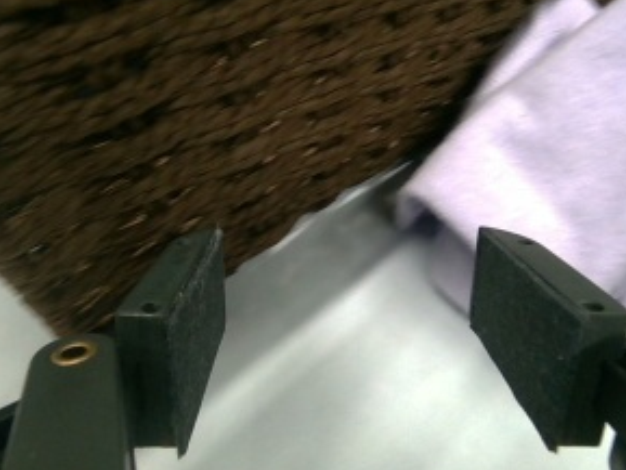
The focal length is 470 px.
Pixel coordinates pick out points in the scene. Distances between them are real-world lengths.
**Any idea how far the point at 377,144 is from the point at 358,362? Reply in plain English.**
The point at 377,144 and the point at 358,362 are 7.3 centimeters apart.

**Compared with the point at 377,144, is the point at 144,408 closer to the camera?**
yes

**What's the depth of the point at 287,267 in this frame? Reply in plain English.**
The range from the camera to the point at 287,267 is 16.2 centimeters.

**Between the point at 581,92 and the point at 74,247, which is at greater depth? Reply in plain English.**
Given the point at 581,92 and the point at 74,247, the farther one from the lens is the point at 581,92.

**What's the range from the camera to the point at 358,362? Reply in plain English.**
The camera sees the point at 358,362 at a depth of 14.3 centimeters.

